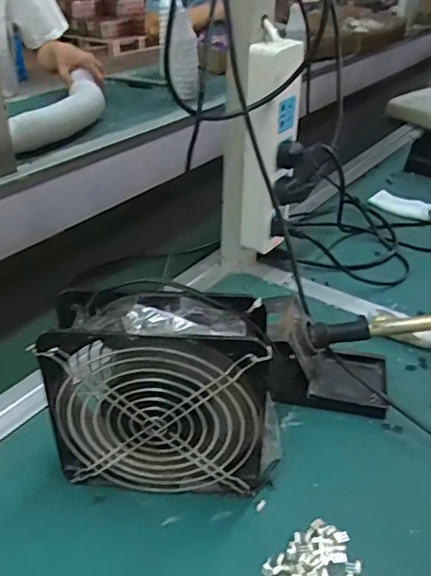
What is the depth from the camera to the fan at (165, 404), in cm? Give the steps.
Opposite edges: (29, 348), (270, 348)
Actual size parallel to the image plane ≈ 17.4 cm
Size in pixels = 270 − 29 = 241 px
Focal length ≈ 550 px
Depth = focal length × actual size ÷ size in pixels = 550 × 17.4 ÷ 241 = 39.7 cm
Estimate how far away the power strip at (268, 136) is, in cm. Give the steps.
Opposite edges: (277, 38), (262, 254)
Actual size parallel to the image plane ≈ 23.3 cm
Size in pixels = √((277 − 262)² + (254 − 38)²) = 217 px
Depth = focal length × actual size ÷ size in pixels = 550 × 23.3 ÷ 217 = 59.1 cm
